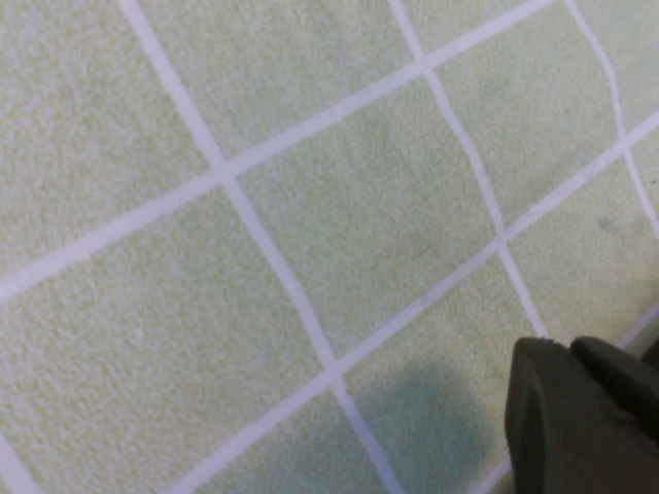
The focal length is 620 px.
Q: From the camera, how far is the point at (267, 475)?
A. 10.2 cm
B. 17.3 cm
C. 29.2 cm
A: A
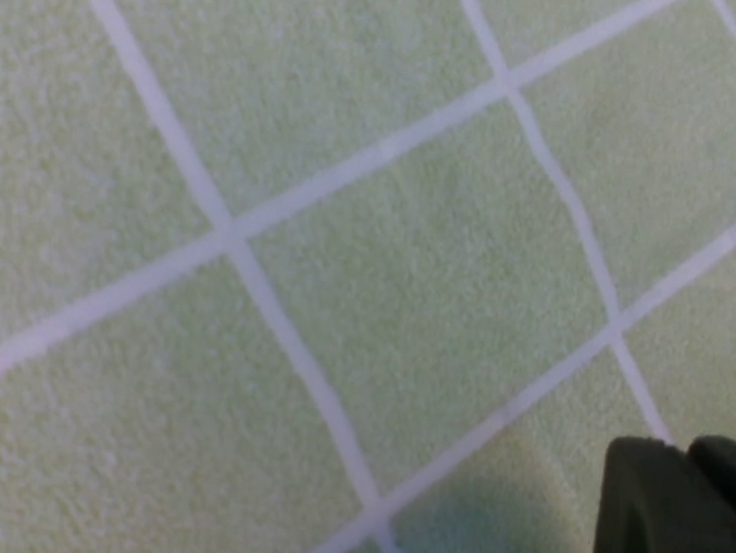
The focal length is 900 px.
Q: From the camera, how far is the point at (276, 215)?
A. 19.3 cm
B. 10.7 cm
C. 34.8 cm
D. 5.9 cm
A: B
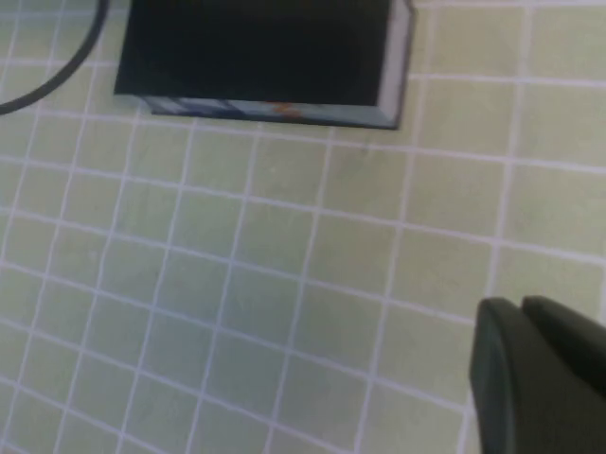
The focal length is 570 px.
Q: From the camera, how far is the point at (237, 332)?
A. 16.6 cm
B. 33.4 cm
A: B
